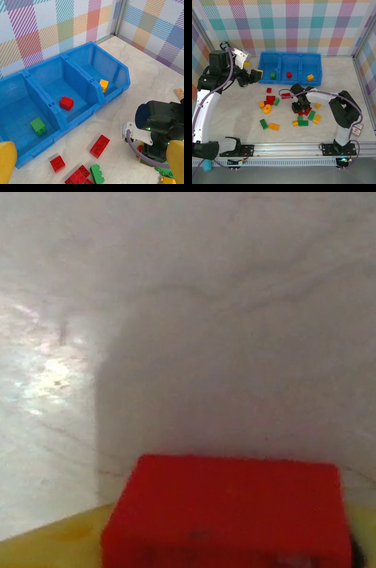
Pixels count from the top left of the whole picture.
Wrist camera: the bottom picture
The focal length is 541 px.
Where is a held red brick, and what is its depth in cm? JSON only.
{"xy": [228, 546], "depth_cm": 6.9}
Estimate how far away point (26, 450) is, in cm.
9.5
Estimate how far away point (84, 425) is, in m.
0.092
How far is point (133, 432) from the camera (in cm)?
9.1
